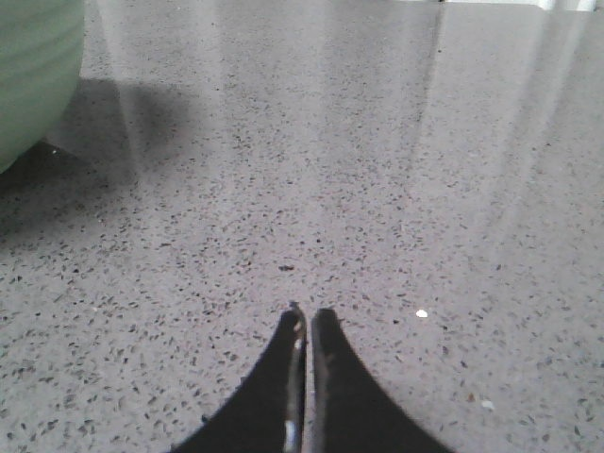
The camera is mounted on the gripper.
Find the left/right offset of the bowl at pixel (33, 76) relative to the tips of the gripper. -> left: 111 mm
Compute the up-down displacement of the bowl at pixel (33, 76) from the gripper's pointing axis in the gripper's own frame. -> up: 57 mm
Quick one: depth of the bowl at pixel (33, 76)? -> 192 mm
